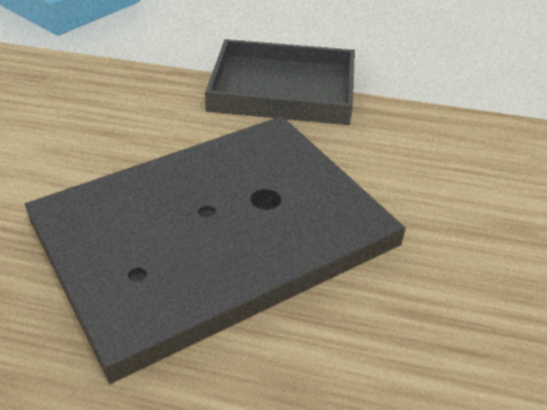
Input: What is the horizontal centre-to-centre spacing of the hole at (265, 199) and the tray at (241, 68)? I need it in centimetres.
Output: 14
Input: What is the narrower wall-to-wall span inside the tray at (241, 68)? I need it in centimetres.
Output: 7
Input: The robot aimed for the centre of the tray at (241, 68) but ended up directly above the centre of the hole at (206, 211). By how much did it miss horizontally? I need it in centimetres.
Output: 15
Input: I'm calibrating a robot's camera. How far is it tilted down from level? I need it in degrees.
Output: 43
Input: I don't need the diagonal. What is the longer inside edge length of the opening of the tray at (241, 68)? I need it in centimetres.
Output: 9
